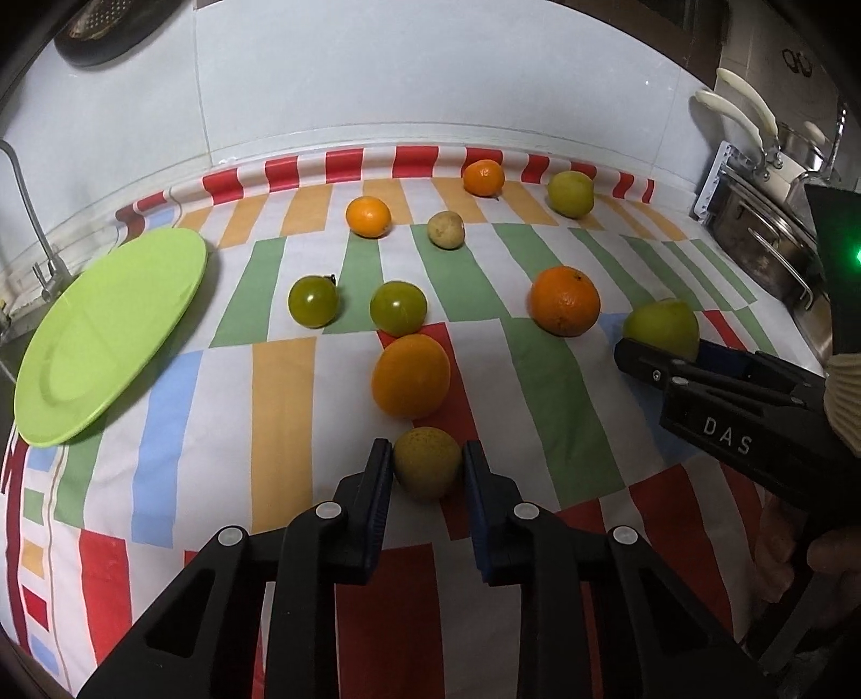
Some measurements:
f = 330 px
Hey, how wide's the larger orange at column 410, row 379?
31 mm

What depth would a depth sensor at the camera report for the striped cloth at column 243, row 426?
134 mm

